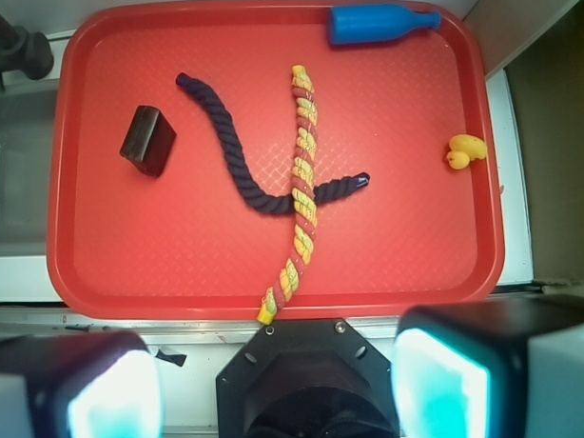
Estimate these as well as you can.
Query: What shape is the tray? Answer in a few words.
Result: Rectangle with rounded corners
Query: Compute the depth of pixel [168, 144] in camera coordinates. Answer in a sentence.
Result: From the lens, pixel [168, 144] is about 27.9 cm away.
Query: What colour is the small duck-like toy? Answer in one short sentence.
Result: The small toy is yellow.
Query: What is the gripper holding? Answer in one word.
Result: Nothing
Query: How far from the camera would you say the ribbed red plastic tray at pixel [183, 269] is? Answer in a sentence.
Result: Seen from the camera, the ribbed red plastic tray at pixel [183, 269] lies at a depth of 27.5 cm.
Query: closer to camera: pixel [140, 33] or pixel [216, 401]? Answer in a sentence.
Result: Of pixel [216, 401] and pixel [140, 33], the one nearer the lens is pixel [216, 401].
